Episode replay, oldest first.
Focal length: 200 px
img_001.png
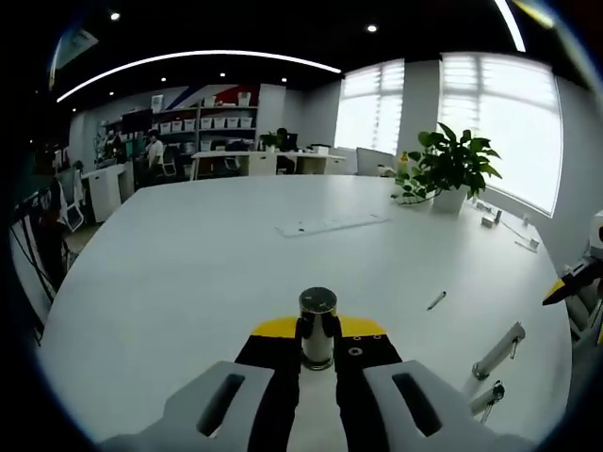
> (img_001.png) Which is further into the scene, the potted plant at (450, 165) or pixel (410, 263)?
the potted plant at (450, 165)
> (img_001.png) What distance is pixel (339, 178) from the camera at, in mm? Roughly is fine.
1070 millimeters
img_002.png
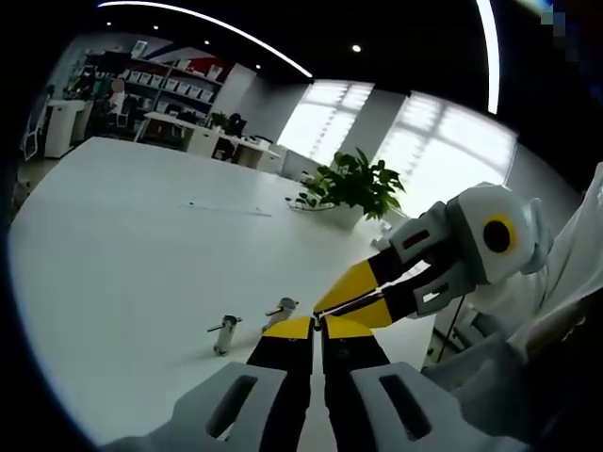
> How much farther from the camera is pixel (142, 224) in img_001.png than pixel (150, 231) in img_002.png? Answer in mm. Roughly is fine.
75 millimeters
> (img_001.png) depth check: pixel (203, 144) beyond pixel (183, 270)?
yep
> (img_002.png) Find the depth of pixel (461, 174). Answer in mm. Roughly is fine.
1884 millimeters
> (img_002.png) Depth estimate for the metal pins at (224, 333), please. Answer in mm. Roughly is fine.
158 millimeters
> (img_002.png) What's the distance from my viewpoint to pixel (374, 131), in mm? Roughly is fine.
2608 millimeters
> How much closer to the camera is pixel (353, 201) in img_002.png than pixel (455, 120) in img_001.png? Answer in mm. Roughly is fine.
919 millimeters
